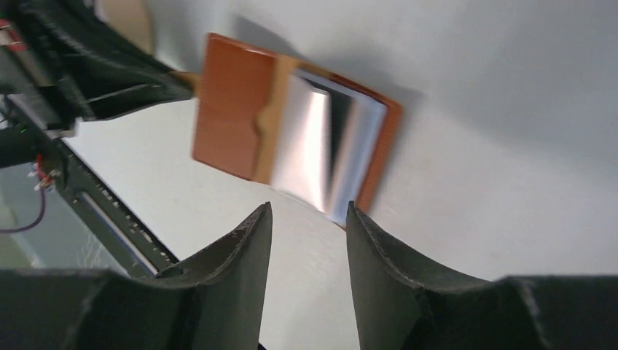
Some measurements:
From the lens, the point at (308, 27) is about 21cm away.
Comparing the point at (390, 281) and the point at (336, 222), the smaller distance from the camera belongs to the point at (390, 281).
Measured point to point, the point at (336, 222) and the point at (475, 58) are 14cm apart.
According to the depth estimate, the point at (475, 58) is 16cm from the camera.
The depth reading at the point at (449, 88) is 17cm.
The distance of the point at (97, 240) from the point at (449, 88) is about 59cm.
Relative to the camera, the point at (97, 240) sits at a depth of 53cm.
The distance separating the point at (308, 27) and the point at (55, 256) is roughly 82cm.
